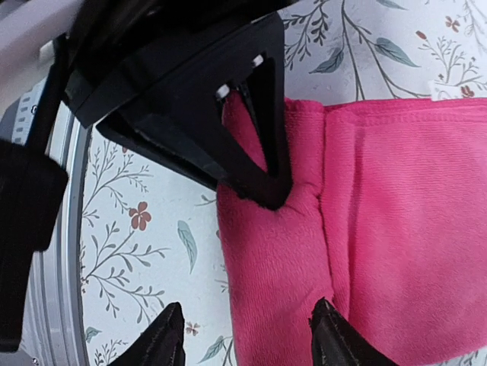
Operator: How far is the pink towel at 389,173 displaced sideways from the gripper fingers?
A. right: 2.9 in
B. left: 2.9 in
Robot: A
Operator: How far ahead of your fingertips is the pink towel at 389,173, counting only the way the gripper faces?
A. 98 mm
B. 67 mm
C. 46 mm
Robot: C
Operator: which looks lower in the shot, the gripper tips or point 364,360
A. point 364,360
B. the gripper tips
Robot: A
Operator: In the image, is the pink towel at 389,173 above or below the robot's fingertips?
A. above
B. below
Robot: A
